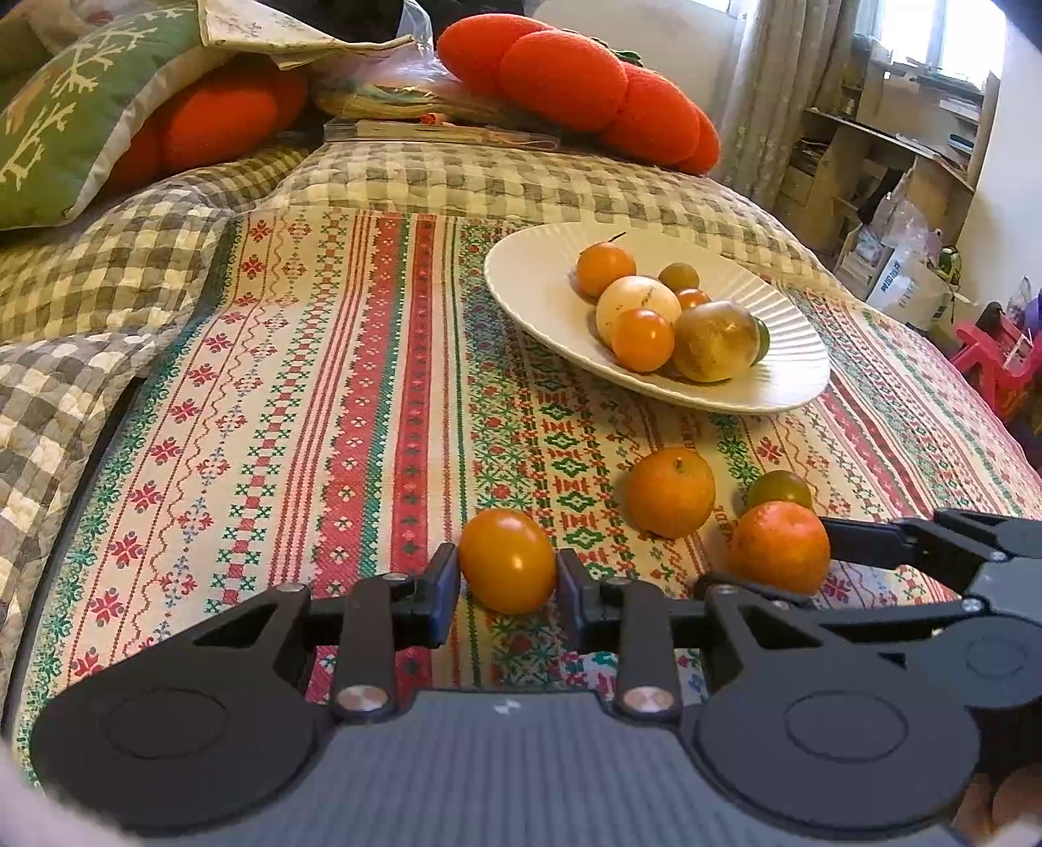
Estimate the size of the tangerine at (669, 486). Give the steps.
Physical span ≈ 3.8 cm
Endpoints: (669, 445), (669, 539)
Span in the image = 539 - 445 = 94 px
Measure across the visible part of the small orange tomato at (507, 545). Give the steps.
Physical span ≈ 3.3 cm
Endpoints: (507, 509), (507, 614)
Span in the image = 614 - 509 = 105 px
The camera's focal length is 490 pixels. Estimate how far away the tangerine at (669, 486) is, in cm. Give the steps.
Depth = focal length × physical span / span in the image = 490 × 3.8 / 94 = 19.8 cm
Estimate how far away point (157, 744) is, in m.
0.041
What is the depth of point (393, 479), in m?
0.200
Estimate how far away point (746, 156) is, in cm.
173.7
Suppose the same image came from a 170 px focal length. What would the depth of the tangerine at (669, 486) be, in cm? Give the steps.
Depth = focal length × physical span / span in the image = 170 × 3.8 / 94 = 6.9 cm
